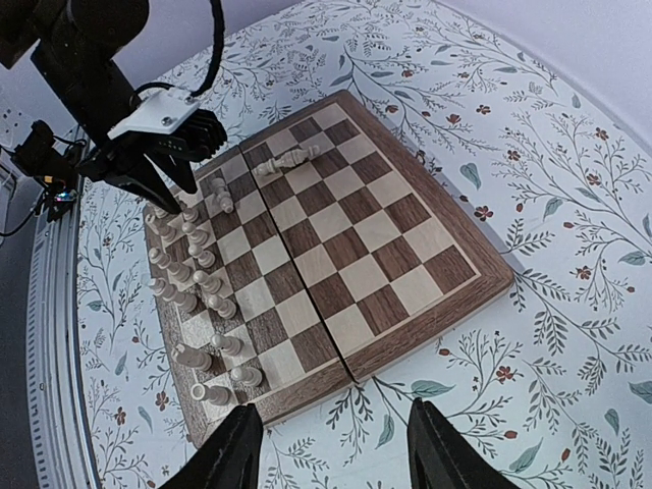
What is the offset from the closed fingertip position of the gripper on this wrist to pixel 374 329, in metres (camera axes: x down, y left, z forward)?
(0.011, -0.033, 0.152)

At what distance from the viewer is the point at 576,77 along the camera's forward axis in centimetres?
34.4

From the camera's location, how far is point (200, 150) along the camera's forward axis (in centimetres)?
22.0

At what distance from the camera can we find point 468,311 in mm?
234

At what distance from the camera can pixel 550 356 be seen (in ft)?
0.725

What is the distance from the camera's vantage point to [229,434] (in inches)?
2.89

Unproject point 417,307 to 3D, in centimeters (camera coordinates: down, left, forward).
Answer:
(4.7, -6.6, 24.5)

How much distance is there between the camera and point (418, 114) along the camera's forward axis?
0.368 meters

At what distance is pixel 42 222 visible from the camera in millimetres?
499

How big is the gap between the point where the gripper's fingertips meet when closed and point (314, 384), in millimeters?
153

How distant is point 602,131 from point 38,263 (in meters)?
0.831

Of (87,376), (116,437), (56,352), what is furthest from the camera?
(56,352)

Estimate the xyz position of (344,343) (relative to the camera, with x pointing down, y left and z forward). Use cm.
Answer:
(7.4, -1.3, 24.6)

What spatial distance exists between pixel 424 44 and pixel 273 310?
42.1cm

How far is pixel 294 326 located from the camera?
0.263 metres

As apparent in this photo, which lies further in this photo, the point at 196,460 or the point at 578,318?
the point at 578,318

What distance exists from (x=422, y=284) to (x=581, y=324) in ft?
0.463

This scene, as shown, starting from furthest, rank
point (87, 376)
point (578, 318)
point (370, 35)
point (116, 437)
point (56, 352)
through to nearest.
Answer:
point (370, 35) → point (56, 352) → point (87, 376) → point (116, 437) → point (578, 318)

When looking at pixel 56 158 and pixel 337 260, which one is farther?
pixel 56 158

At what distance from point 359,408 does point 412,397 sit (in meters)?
0.041

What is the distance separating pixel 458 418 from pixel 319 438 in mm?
107

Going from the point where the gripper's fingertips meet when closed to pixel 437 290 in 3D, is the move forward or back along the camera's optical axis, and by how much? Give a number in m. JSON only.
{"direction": "forward", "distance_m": 0.154}

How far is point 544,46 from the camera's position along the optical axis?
1.206ft

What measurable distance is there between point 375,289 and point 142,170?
0.700ft

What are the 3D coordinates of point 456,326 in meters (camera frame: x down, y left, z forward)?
(0.063, -0.097, 0.242)

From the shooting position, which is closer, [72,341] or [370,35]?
[72,341]

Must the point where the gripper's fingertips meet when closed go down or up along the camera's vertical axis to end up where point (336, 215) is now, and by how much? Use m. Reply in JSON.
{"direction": "up", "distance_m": 0.076}
